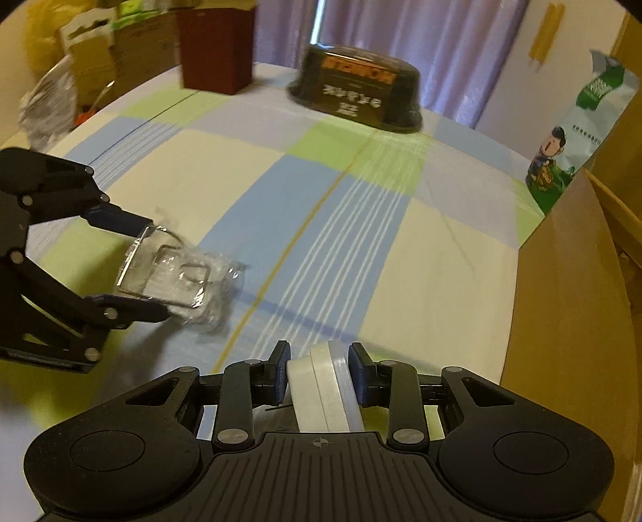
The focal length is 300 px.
(1) Tell me which of pixel column 275, row 376 and pixel column 311, row 180 sits nearer to the lens.
Solution: Pixel column 275, row 376
(2) Tell me which of pixel column 389, row 142 and pixel column 353, row 364 sits nearer to the lens.
Solution: Pixel column 353, row 364
(3) Tell me which of pixel column 549, row 347 and pixel column 156, row 229 sits nearer to the lens.
Solution: Pixel column 549, row 347
(4) Checking: how far is pixel column 311, row 180 from pixel column 156, row 229?
Solution: 158mm
(5) Tell me the distance between pixel column 389, row 142 and pixel column 549, row 347.
Solution: 306mm
(6) Pixel column 353, row 364 from pixel column 275, row 376, distance?
Solution: 32mm
(7) How far from the camera would you say pixel column 452, row 125 is?
Solution: 434mm
